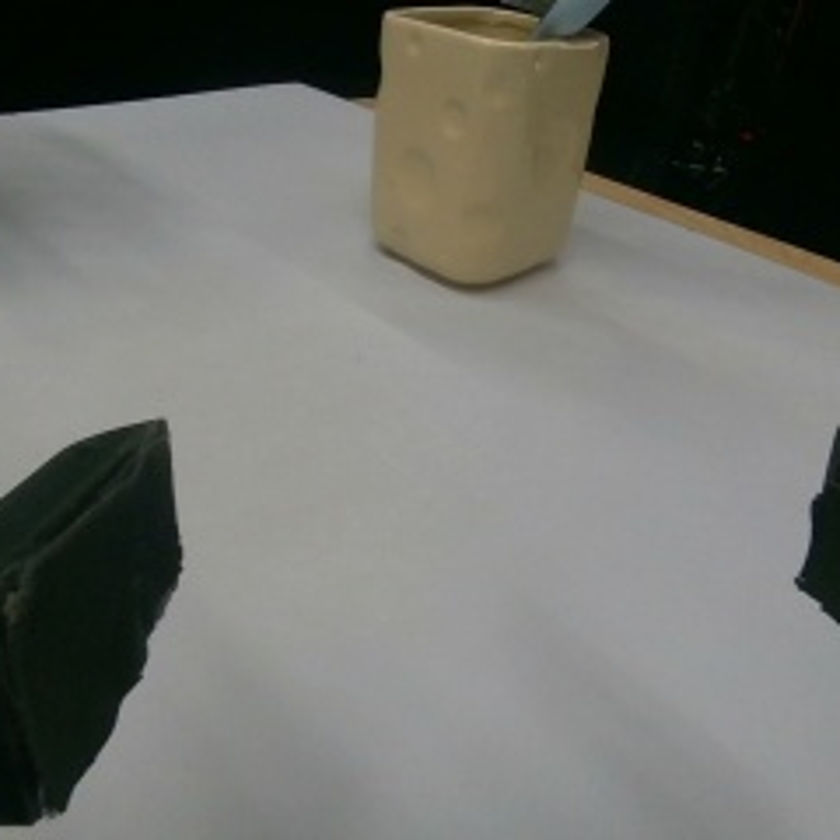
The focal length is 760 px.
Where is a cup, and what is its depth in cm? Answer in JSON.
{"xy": [484, 103], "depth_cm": 31.5}
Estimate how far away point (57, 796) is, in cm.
6.8
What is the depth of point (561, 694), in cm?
18.8
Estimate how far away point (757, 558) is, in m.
0.233
